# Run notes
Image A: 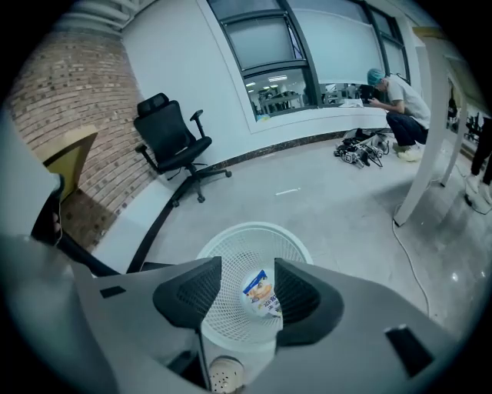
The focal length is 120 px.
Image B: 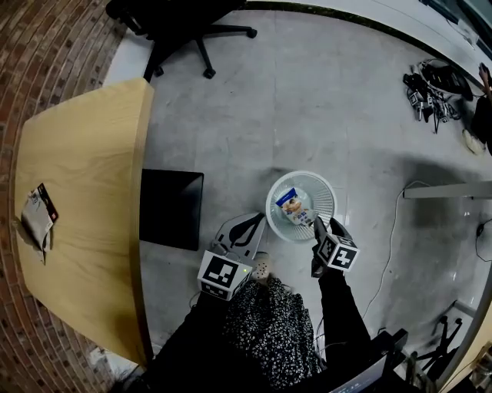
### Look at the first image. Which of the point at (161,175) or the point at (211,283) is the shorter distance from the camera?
Comparing the point at (161,175) and the point at (211,283), the smaller distance from the camera belongs to the point at (211,283).

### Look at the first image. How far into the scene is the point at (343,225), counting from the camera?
The range from the camera to the point at (343,225) is 445 millimeters.

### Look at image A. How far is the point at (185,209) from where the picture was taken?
Seen from the camera, the point at (185,209) lies at a depth of 1033 millimeters.

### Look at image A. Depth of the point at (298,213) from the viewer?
The camera sees the point at (298,213) at a depth of 599 millimeters.

